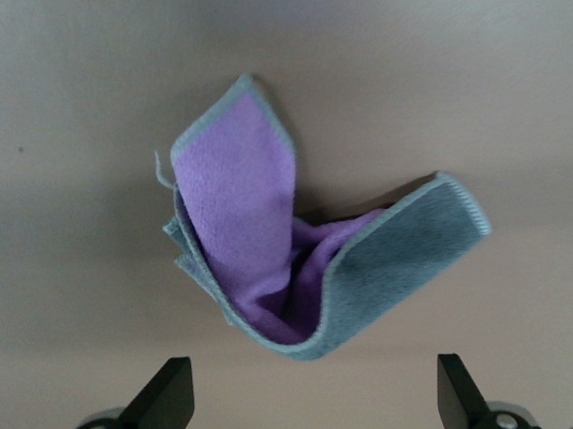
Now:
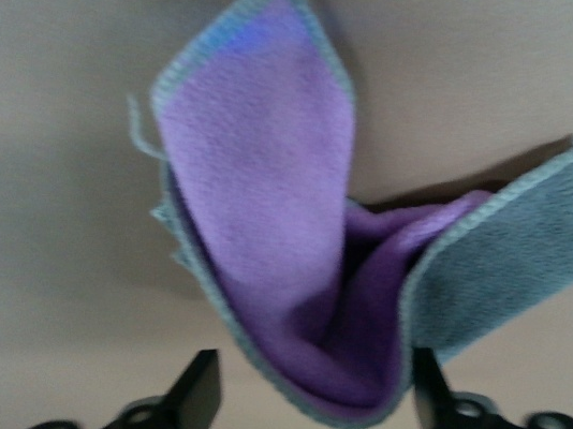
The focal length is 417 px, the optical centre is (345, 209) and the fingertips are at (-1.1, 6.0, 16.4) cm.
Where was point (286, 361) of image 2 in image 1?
[252, 321]
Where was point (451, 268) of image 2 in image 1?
[361, 259]
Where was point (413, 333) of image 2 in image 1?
[336, 303]
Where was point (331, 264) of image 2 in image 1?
[281, 257]
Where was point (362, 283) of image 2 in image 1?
[305, 272]
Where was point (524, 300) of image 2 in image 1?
[413, 281]
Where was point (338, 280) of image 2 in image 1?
[288, 269]
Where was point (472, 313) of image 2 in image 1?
[379, 291]
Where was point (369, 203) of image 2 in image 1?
[311, 219]
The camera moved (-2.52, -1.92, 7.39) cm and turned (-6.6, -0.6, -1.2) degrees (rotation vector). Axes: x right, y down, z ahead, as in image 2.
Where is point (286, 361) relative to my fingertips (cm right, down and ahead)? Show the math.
Match in image 1: (252, 321)
Lens distortion: small
With the camera's turn undone = (252, 321) rotated by (6.6, 0.6, 1.2) degrees = (257, 269)
Parallax in y = 269 - 361 = -92 px
Pixels from centre = 269 - 209 = 60 px
Depth = (focal length × move down - pixels from centre × move ahead) / parallax = (417 × (-1.92) - 60 × 7.39) / (-92) = (-800.64 - 443.4) / (-92) = -1244.04 / (-92) = 13.5 cm
Right of the camera = (x - centre x) × depth / focal length = (286 - 345) × 13.5 / 417 = -1.9 cm
Down from the camera = (y - centre y) × depth / focal length = (361 - 209) × 13.5 / 417 = 4.9 cm
From the fingertips = (right, down, depth) - fingertips = (-1.9, 4.9, 13.5) - (-1.1, 6.0, 16.4) = (-0.8, -1.1, -2.9) cm
Would closing now pinch that exact spot? maybe
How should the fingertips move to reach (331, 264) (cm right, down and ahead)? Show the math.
Match in image 1: (281, 257)
Lens distortion: small
With the camera's turn undone = (281, 257) rotated by (6.6, 0.6, 1.2) degrees = (285, 207)
Parallax in y = 207 - 264 = -57 px
Pixels from centre = 207 - 209 = -2 px
Depth = (focal length × move down - pixels from centre × move ahead) / parallax = (417 × (-1.92) - (-2) × 7.39) / (-57) = (-800.64 - (-14.78)) / (-57) = -785.86 / (-57) = 13.8 cm
Right of the camera = (x - centre x) × depth / focal length = (331 - 345) × 13.8 / 417 = -0.5 cm
Down from the camera = (y - centre y) × depth / focal length = (264 - 209) × 13.8 / 417 = 1.8 cm
From the fingertips = (right, down, depth) - fingertips = (-0.5, 1.8, 13.8) - (-1.1, 6.0, 16.4) = (0.6, -4.2, -2.6) cm
Would closing now pinch that exact spot? no
